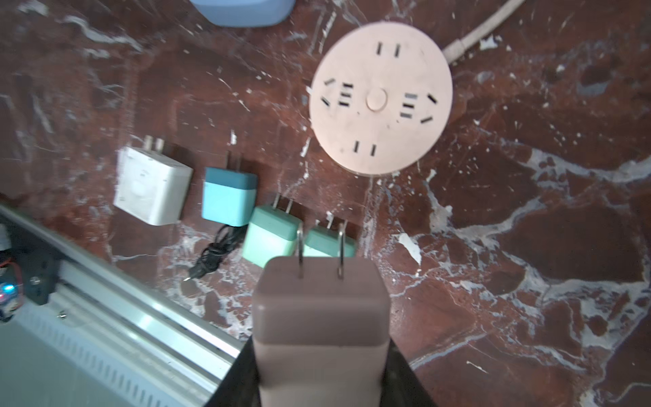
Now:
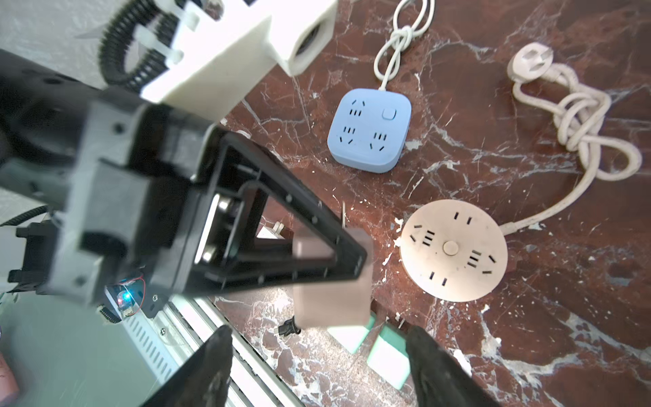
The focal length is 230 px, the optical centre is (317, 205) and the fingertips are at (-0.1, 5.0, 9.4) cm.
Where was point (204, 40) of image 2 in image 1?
out of view
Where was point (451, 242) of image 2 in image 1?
[376, 91]
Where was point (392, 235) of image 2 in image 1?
[307, 113]
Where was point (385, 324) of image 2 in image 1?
[313, 228]
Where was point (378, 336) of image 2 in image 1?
[304, 245]
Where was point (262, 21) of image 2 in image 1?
out of view
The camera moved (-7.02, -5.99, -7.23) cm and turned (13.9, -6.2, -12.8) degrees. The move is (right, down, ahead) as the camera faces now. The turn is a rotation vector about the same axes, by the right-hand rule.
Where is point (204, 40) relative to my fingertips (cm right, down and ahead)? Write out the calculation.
In image 1: out of view, so can't triangulate
Depth ≈ 8.9 cm
Right of the camera ≈ -4.4 cm
Down from the camera ≈ -6.0 cm
Offset = (right, down, depth) - fingertips = (-4.4, -6.0, 8.9) - (-0.1, 5.0, 9.4) = (-4.3, -11.0, -0.5) cm
Would the fingertips close on that exact spot? no
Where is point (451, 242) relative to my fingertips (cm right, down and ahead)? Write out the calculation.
In image 1: (376, 91)
Lens distortion: small, but non-square pixels can throw off triangulation
Depth ≈ 24.4 cm
Right of the camera ≈ 14.3 cm
Down from the camera ≈ 3.7 cm
Offset = (right, down, depth) - fingertips = (14.3, 3.7, 24.4) - (-0.1, 5.0, 9.4) = (14.4, -1.3, 15.0) cm
Would the fingertips close on that exact spot? no
